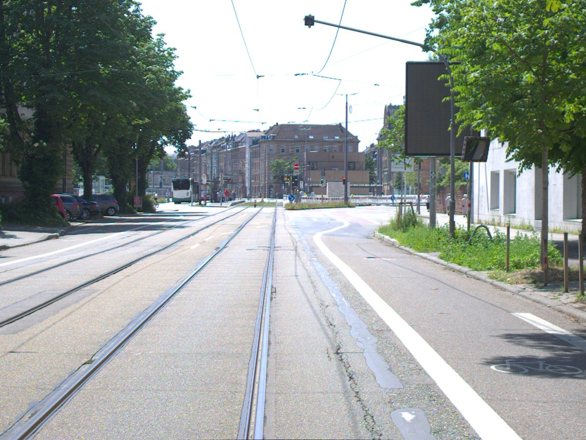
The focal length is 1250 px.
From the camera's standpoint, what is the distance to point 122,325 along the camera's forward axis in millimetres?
14725

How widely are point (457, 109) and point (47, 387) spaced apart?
106 feet

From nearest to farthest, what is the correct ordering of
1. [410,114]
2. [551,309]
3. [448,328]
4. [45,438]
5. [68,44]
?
[45,438] < [448,328] < [551,309] < [410,114] < [68,44]

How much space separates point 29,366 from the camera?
11.1m

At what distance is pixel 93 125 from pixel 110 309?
49.2 meters

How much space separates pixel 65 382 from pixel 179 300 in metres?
8.15

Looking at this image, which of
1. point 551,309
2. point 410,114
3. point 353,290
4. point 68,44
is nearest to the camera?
point 551,309

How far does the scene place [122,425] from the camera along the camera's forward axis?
8466mm

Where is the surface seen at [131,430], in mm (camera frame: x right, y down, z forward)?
(-1057, 1366, 8204)

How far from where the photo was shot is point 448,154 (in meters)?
41.3

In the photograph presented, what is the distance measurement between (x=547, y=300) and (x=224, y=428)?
35.6 ft

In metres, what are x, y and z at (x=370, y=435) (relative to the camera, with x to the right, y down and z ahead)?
(0.50, 1.39, 8.15)

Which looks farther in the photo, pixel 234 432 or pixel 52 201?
pixel 52 201

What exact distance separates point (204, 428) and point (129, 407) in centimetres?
100

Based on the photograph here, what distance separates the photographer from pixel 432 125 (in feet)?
136

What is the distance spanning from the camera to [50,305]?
1745 centimetres

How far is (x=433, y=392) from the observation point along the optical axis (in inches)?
386

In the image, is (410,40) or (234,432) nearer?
(234,432)

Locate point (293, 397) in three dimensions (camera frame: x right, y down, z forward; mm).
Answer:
(3, 1362, 9722)

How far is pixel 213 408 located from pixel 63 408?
1.08 m

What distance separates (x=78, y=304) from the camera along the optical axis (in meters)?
17.4

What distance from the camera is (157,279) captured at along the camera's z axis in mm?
22346

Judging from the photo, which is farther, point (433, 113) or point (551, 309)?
point (433, 113)
